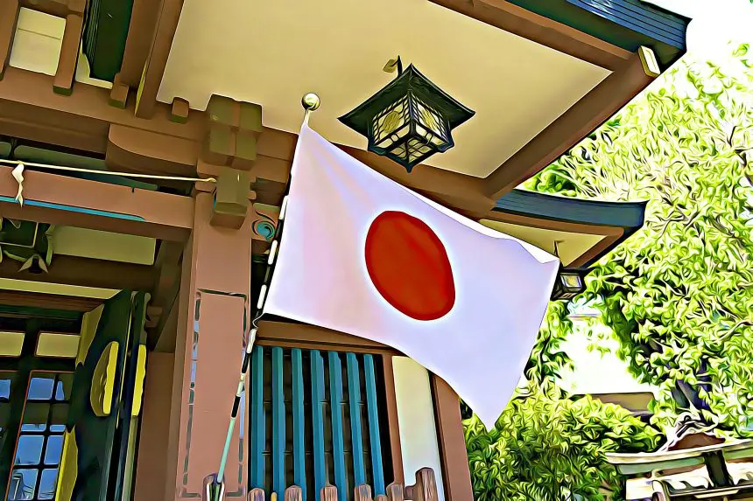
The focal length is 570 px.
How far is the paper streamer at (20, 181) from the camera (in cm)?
302.5
